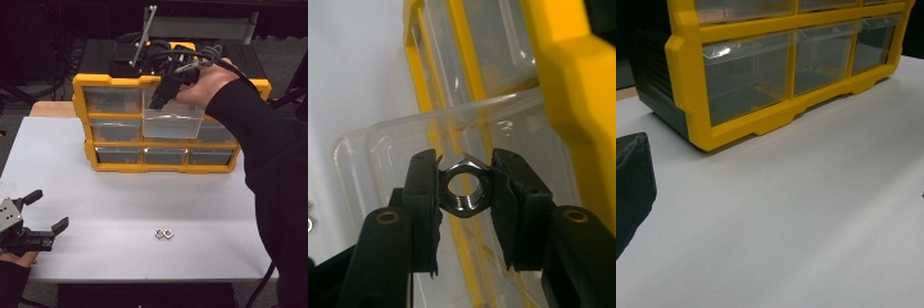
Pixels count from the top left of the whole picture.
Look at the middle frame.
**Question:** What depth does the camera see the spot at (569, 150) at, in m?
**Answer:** 0.089 m or so.

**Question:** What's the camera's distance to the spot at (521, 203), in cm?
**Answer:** Roughly 7.9 cm from the viewpoint.

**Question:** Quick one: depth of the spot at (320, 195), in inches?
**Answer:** About 13.7 in.

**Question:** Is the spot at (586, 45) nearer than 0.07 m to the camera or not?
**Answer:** nope

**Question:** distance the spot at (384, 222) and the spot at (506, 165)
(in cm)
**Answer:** It's about 4.5 cm.

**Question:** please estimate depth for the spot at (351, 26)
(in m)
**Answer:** Roughly 0.359 m.

